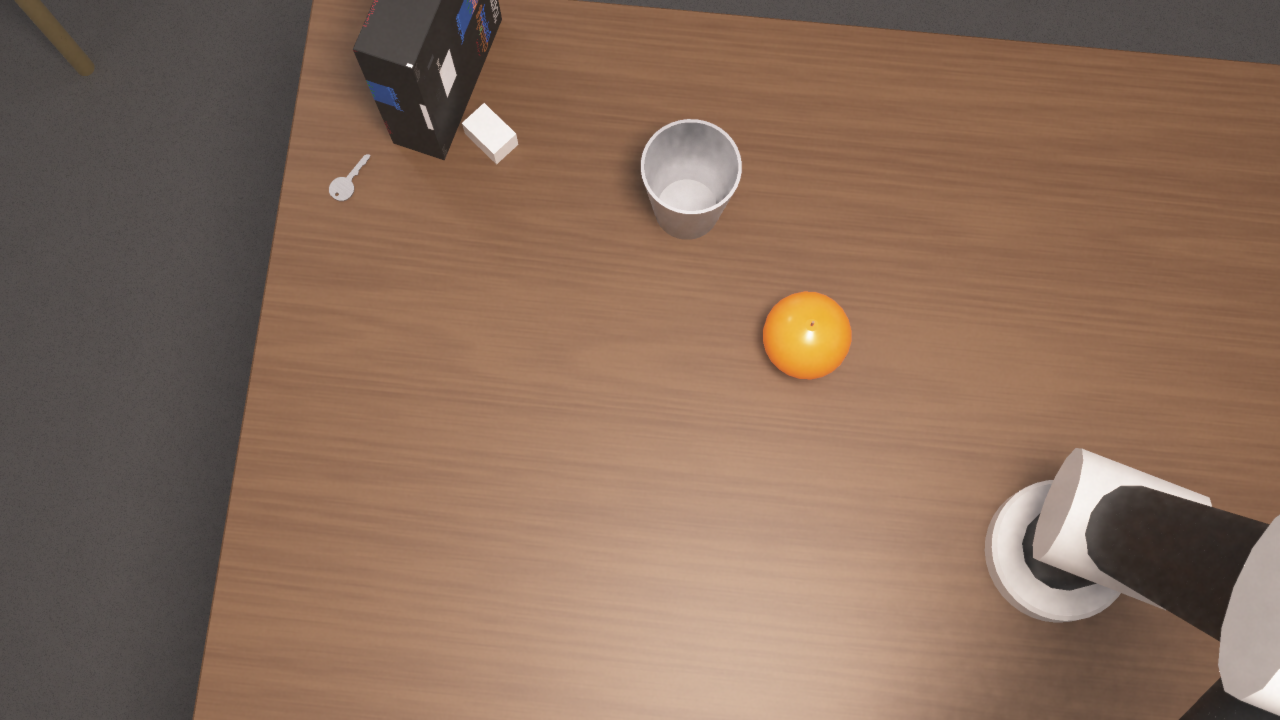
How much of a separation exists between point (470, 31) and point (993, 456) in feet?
2.082

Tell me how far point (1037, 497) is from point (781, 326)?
0.919 ft

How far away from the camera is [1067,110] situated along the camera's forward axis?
4.690 ft

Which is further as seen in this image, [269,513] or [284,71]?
[284,71]

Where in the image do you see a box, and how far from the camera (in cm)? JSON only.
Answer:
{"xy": [425, 65], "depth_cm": 124.5}

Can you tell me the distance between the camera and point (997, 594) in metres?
1.317

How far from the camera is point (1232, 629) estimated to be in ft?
2.271

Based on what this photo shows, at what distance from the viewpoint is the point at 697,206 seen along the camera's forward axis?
1400mm

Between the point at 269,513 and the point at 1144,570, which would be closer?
the point at 1144,570

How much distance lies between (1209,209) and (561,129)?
0.643 m

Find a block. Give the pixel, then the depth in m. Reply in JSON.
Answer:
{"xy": [490, 133], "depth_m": 1.393}

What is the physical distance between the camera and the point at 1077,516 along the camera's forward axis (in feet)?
3.598

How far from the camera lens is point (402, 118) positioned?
1339mm

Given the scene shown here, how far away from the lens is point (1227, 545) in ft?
2.619

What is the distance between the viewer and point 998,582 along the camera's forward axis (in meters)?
1.299

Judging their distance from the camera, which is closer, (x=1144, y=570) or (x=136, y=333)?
(x=1144, y=570)

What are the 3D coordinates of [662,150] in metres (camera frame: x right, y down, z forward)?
(0.021, -0.195, 1.333)

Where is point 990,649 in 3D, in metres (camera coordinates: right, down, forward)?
(0.320, 0.264, 1.305)

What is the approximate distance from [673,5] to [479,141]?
952 mm
